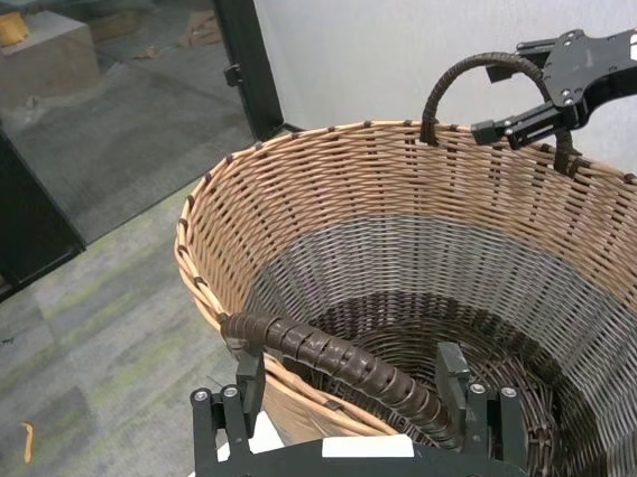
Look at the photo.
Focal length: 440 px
> is pixel <128, 279> behind pixel <258, 168> depth-wise
Reply YES or NO.
YES
> What's the depth of pixel <275, 75> in this frame? In cm, please. Digits only.
196
> Pixel <502, 167> or pixel <111, 124>, which one's closer?
pixel <502, 167>
> If I'm looking through this camera, how far away is pixel <284, 93>? In cm, please. Digits only.
200
